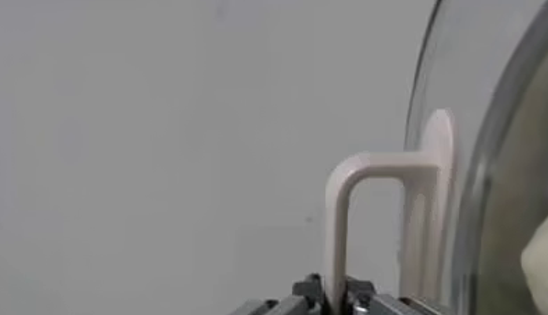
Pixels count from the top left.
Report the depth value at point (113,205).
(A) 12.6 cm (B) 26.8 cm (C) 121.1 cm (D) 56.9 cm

D

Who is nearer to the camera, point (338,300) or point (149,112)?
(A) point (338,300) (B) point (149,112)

A

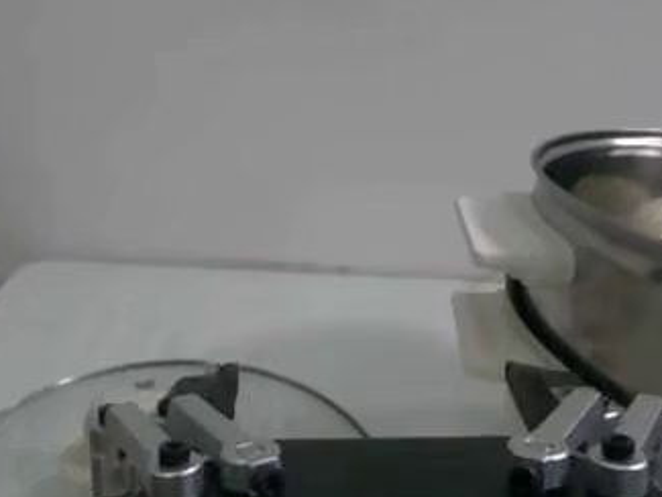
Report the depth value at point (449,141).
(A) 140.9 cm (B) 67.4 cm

B

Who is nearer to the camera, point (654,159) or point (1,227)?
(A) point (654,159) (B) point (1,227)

A

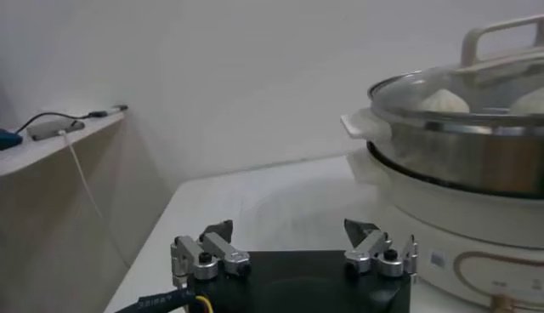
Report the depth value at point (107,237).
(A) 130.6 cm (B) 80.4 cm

B

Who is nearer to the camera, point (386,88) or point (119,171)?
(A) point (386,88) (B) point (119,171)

A

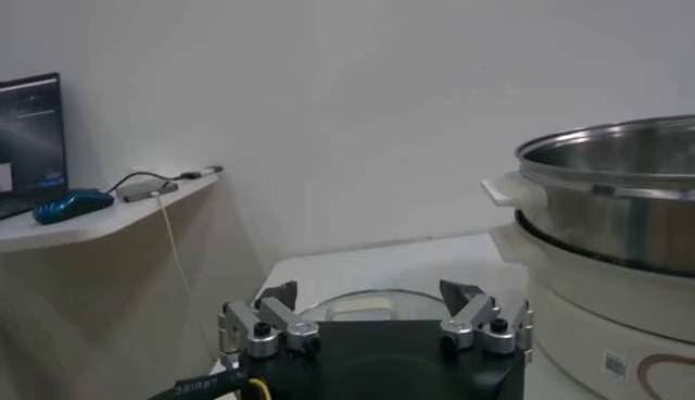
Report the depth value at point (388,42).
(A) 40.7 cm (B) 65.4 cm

B

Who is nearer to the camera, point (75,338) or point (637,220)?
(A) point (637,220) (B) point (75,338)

A

